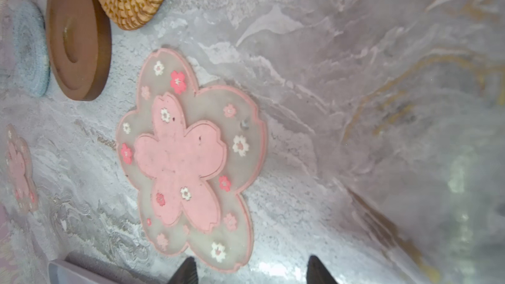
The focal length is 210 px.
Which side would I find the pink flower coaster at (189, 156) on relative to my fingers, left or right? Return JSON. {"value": "left"}
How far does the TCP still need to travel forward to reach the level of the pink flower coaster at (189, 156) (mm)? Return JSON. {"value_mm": 72}
